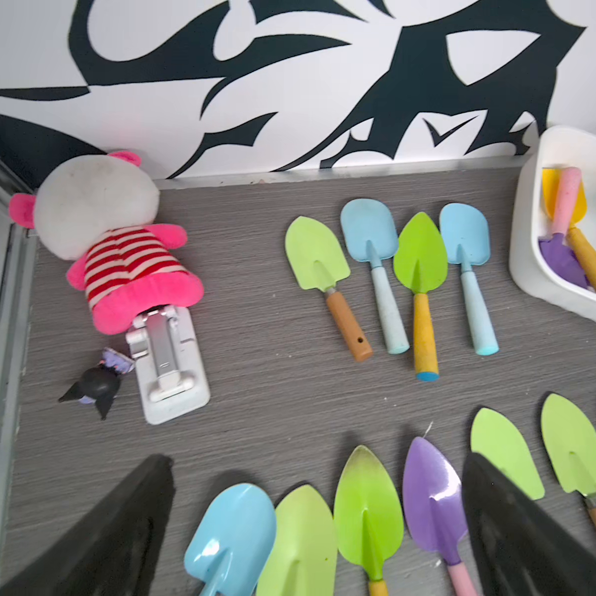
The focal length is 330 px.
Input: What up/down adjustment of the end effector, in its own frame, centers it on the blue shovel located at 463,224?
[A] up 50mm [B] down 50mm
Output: [B] down 50mm
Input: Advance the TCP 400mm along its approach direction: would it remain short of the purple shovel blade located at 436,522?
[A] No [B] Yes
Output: [A] No
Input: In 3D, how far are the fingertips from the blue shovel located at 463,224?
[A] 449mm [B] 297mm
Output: [A] 449mm
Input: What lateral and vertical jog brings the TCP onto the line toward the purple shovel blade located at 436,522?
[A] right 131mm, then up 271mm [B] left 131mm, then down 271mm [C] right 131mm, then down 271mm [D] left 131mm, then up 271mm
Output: [C] right 131mm, then down 271mm
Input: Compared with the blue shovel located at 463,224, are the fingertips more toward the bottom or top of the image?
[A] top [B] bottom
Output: [B] bottom
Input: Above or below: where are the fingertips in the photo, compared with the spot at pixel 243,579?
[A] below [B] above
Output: [B] above
